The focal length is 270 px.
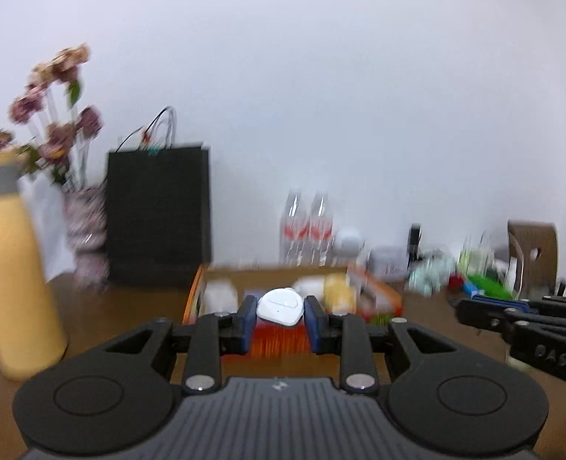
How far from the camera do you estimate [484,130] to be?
0.70 m

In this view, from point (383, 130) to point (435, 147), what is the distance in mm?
186

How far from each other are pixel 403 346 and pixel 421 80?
33.36 inches

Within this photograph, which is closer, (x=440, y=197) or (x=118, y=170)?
(x=118, y=170)

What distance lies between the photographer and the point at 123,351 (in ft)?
0.24

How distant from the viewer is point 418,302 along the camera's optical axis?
539 millimetres

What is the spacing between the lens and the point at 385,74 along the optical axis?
0.65 metres

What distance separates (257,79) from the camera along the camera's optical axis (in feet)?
2.04

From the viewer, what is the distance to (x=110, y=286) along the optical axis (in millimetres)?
557

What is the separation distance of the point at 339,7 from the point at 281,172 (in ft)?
1.76

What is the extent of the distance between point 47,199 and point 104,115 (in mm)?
313

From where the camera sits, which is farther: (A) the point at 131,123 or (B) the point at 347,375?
(A) the point at 131,123

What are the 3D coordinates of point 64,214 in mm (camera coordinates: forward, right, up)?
(514, -534, 42)

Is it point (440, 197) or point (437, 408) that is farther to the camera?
point (440, 197)

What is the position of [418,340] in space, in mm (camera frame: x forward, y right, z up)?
(80, 47, -38)

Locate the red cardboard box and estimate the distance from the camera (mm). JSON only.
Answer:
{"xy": [279, 340], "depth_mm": 356}

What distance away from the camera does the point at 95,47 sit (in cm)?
53.1

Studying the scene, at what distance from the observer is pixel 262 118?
64.4cm
